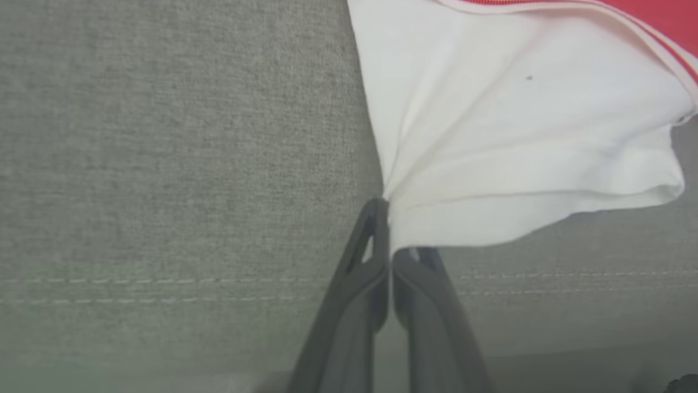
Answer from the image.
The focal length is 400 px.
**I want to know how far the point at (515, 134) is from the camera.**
13.1 cm.

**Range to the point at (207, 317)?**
14.1 cm.

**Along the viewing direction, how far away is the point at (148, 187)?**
13.7 cm.

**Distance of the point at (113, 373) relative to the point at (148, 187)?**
6.3 cm.

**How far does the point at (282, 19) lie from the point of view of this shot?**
14.9 cm.

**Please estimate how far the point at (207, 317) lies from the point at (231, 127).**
6.4 cm.

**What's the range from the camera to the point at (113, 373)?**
14.3 cm.

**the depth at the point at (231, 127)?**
14.2 cm.

